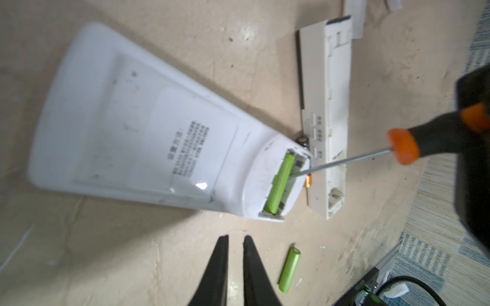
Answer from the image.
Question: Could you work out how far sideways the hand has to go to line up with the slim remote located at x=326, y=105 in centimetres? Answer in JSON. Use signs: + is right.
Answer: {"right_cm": 6.4}

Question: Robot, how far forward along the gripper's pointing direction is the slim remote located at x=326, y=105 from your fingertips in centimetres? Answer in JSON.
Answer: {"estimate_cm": 5.5}

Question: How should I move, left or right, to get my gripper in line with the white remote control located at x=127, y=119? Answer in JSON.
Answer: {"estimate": "left"}

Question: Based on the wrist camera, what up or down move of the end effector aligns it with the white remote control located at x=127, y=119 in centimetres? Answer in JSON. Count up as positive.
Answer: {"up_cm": 6.8}

